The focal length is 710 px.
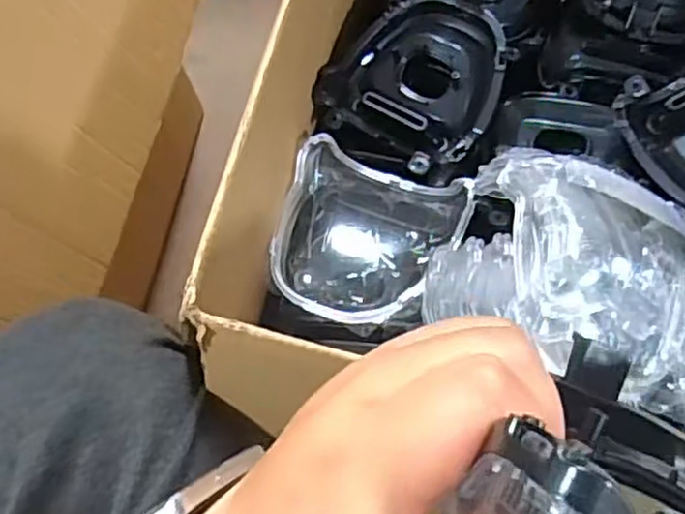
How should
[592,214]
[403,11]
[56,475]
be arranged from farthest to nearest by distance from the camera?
[403,11] > [592,214] > [56,475]

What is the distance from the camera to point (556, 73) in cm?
56.5

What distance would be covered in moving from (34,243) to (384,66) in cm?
29.4

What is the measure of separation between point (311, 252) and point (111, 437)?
0.691 ft

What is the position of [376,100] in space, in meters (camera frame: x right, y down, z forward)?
(0.027, -0.122, 0.546)

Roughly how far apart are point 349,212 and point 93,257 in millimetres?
212

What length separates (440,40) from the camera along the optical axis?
1.792 ft

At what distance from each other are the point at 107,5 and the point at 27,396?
1.133 feet

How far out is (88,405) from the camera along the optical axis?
0.380 meters

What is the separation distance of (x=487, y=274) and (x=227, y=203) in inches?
5.99

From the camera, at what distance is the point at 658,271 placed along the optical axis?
43.9 centimetres

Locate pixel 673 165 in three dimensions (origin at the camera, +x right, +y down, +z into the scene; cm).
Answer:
(24.7, -6.8, 51.1)

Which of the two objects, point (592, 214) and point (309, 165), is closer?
point (592, 214)

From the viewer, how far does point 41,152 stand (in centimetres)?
53.6

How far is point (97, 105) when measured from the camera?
1.906ft

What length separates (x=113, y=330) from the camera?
0.416 m

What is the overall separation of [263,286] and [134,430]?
0.145 metres

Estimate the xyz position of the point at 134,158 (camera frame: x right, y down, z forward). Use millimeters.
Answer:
(-178, -86, 622)

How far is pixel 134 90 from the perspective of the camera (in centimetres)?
61.6

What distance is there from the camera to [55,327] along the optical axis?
0.409m

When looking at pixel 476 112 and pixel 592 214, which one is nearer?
pixel 592 214

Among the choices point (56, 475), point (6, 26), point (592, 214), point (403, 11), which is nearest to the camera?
point (56, 475)

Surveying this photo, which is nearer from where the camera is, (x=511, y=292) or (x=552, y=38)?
(x=511, y=292)
